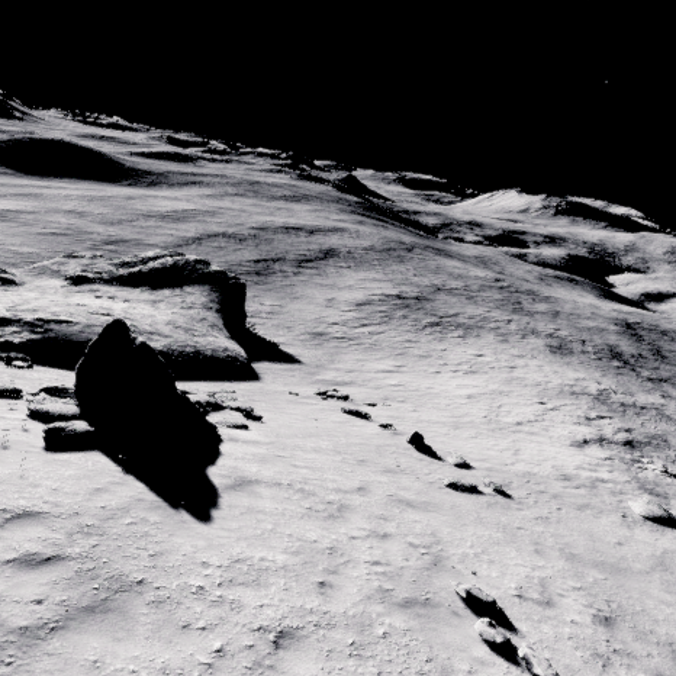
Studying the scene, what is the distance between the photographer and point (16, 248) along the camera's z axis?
1904 inches

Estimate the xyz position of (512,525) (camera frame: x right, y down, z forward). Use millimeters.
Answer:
(4304, 4584, 12192)

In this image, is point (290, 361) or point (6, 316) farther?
point (290, 361)

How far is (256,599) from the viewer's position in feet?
22.1

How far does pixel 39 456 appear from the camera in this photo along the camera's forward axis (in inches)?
350

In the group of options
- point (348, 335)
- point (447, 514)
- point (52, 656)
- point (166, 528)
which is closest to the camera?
point (52, 656)

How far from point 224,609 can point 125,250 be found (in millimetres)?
59471

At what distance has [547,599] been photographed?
30.0ft

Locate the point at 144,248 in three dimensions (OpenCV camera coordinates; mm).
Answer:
(-25922, -12022, 60235)

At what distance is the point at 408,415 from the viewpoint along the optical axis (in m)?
23.1

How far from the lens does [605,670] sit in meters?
7.67

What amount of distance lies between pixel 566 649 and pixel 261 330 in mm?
35529

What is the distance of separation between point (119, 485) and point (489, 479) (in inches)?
426

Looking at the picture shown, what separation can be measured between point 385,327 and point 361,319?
2797 mm

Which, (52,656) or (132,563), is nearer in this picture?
(52,656)

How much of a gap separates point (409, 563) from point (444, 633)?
1699 millimetres

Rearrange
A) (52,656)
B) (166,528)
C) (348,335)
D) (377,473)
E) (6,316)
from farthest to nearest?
(348,335), (6,316), (377,473), (166,528), (52,656)

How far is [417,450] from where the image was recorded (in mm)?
17077

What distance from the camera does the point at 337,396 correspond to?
24.3 metres

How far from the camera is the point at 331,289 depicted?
57417 mm

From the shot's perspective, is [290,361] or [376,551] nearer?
[376,551]

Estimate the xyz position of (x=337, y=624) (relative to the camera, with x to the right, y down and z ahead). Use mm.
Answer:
(-27, 3860, 6760)

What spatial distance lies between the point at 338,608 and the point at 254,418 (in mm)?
10090
